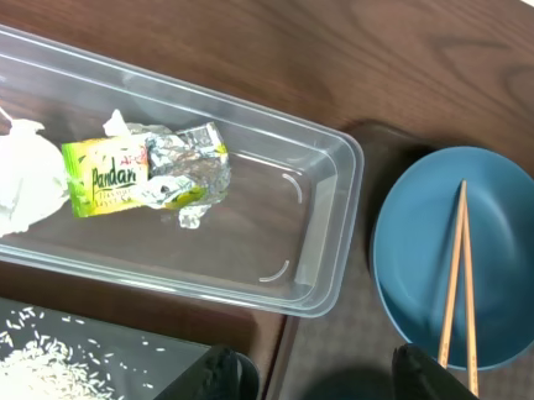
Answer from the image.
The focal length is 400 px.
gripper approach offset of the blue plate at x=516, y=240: 0.293 metres
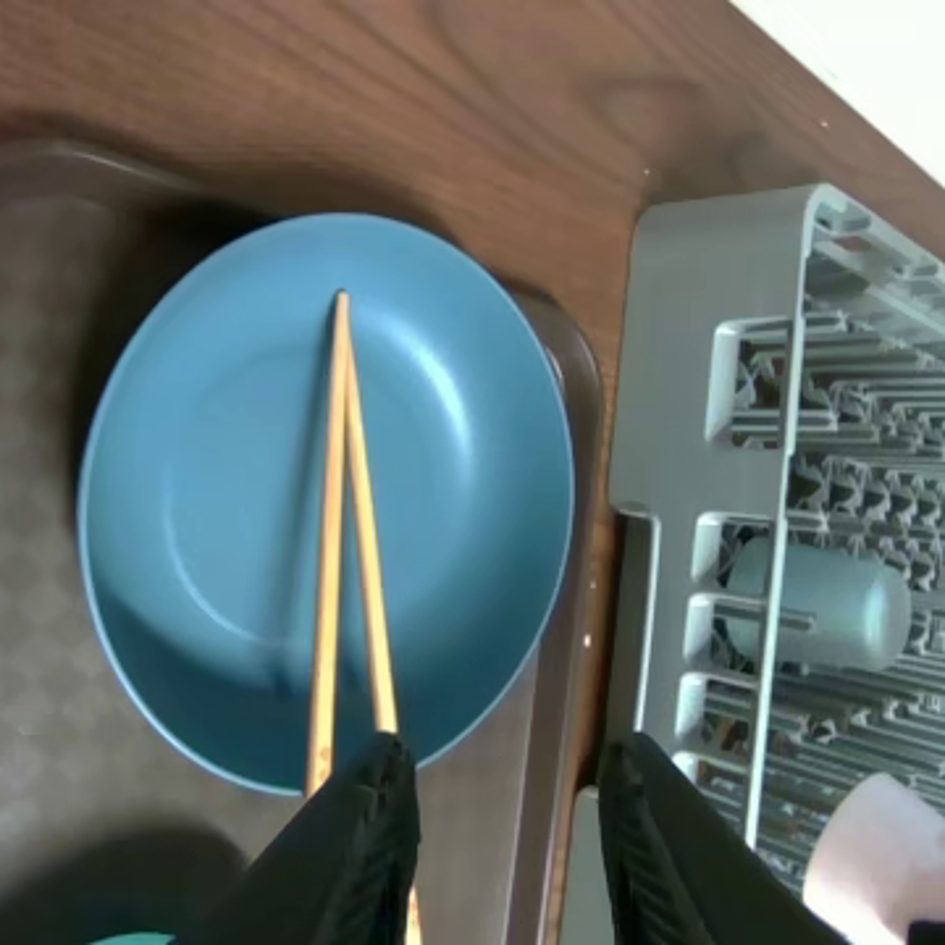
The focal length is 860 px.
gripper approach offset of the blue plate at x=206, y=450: 0.205 metres
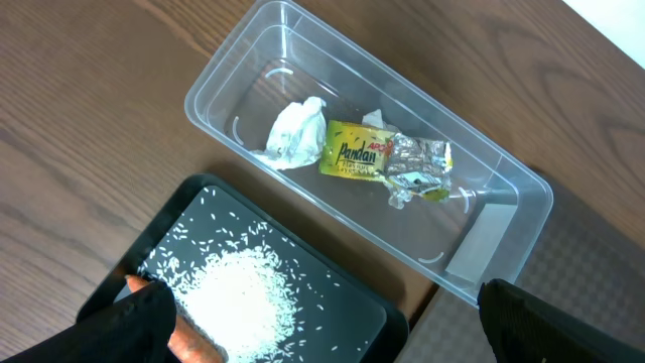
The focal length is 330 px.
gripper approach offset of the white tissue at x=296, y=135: 0.242 metres
